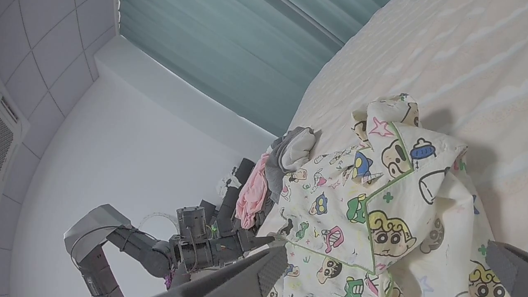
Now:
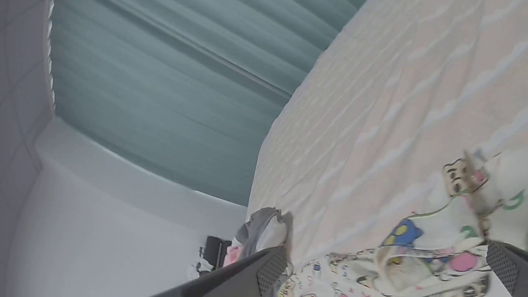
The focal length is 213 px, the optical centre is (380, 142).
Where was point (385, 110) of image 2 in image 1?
[411, 52]
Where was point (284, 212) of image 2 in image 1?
[316, 130]
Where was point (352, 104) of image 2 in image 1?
[390, 49]
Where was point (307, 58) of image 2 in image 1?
[365, 13]
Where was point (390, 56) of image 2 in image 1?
[429, 14]
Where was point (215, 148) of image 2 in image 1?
[268, 81]
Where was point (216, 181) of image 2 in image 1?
[263, 111]
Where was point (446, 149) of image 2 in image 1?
[440, 79]
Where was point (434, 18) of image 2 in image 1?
out of view
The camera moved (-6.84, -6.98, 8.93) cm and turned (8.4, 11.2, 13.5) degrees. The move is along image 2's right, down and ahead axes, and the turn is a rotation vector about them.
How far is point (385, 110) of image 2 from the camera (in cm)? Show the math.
Match in image 1: (411, 52)
Lens distortion: small
Corrected for the turn = (411, 52) rotated by (-8.4, -11.2, -13.5) degrees = (352, 87)
Parallax in x = 352 − 385 = -33 px
Pixels from centre = 352 − 380 = -28 px
Depth = (focal length × move right − pixels from centre × move ahead) ÷ parallax = (213 × (-6.84) − (-28) × 8.93) ÷ (-33) = (-1456.92 − (-250.04)) ÷ (-33) = -1206.88 ÷ (-33) = 36.6 cm
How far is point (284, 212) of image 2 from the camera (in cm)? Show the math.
Match in image 1: (316, 130)
Lens distortion: too large to triangulate
Depth ≈ 55.9 cm
